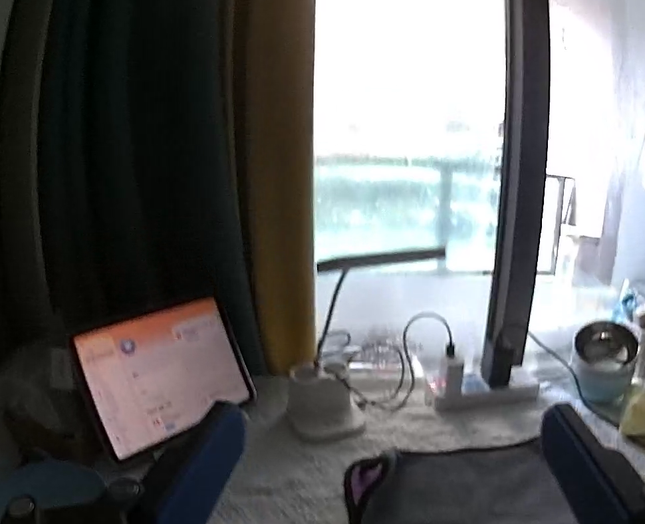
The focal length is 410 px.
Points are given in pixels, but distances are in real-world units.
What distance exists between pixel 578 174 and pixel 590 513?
84.4cm

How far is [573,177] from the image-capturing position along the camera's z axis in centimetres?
72.0

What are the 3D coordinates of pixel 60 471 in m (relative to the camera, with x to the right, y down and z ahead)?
(-0.322, 0.229, 0.360)

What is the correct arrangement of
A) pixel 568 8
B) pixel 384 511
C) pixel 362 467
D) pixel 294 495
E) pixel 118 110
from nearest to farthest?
pixel 384 511, pixel 294 495, pixel 362 467, pixel 118 110, pixel 568 8

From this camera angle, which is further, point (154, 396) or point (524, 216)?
point (524, 216)

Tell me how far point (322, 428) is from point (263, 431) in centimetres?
8.5

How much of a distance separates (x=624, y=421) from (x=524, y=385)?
182mm

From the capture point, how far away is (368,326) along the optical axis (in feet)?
2.578

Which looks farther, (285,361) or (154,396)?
(285,361)

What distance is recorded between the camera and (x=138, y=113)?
52.5 cm

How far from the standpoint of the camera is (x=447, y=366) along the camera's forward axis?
56.9 cm

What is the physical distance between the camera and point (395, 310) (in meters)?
0.784

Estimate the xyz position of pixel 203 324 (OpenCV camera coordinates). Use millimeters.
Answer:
(-174, 86, 570)

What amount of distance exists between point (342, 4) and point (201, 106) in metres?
0.338

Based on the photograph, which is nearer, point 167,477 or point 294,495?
point 167,477

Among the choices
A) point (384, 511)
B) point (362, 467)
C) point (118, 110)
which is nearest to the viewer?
point (384, 511)

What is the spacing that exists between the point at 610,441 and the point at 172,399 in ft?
2.052

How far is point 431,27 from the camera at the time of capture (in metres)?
0.648

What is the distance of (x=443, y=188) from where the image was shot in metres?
0.730

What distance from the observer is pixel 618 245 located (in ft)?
2.551

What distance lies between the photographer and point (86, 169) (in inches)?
21.14

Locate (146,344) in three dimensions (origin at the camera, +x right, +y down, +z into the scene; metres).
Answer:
(-0.238, 0.103, 0.501)

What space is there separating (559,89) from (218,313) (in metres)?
0.757
